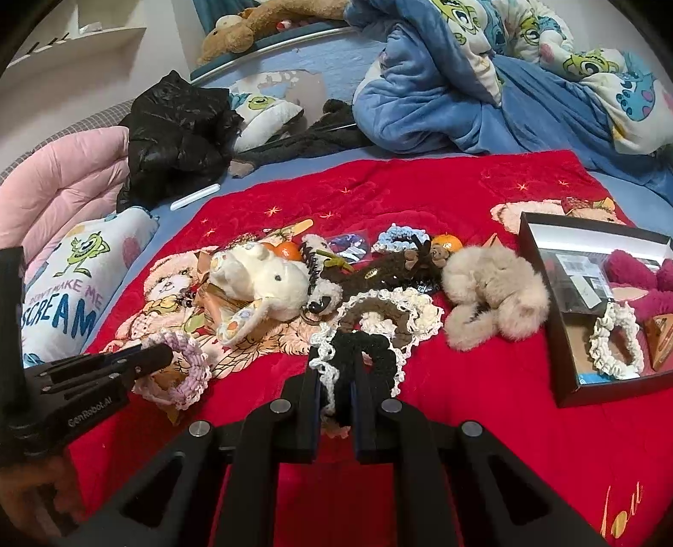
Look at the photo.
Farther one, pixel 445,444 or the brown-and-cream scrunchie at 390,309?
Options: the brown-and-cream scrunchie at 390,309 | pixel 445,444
the brown-and-cream scrunchie at 390,309
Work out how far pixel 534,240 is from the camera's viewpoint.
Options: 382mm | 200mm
200mm
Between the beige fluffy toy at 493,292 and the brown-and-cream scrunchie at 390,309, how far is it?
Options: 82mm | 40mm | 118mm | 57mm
82mm
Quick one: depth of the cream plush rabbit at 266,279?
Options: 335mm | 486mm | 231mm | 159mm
231mm
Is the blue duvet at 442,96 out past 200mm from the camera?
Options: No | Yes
Yes
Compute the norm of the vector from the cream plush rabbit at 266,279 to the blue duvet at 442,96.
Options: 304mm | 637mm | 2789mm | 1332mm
637mm
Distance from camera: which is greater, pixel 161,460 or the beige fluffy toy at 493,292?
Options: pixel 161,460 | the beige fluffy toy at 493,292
the beige fluffy toy at 493,292
